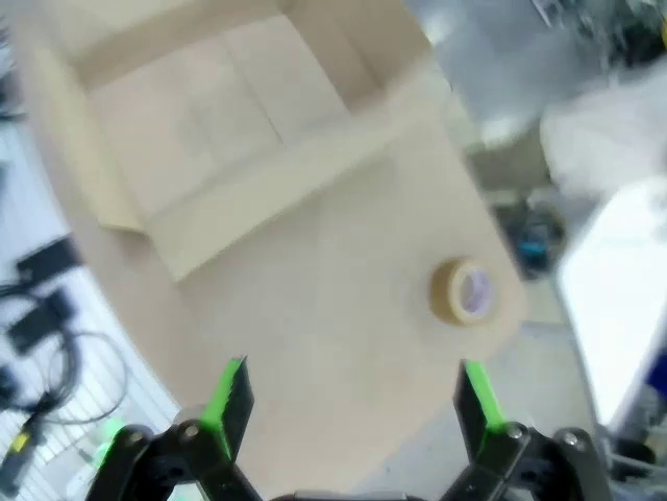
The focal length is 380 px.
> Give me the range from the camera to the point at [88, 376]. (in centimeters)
It's 52.1cm away.
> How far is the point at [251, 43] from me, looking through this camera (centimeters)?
49.8cm.
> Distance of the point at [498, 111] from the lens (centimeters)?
Looks like 192.1cm.
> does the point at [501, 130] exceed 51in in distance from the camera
yep
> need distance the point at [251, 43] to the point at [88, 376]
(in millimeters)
Straight line: 601mm.
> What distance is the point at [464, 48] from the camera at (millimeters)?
The camera is 1849mm from the point at [464, 48].
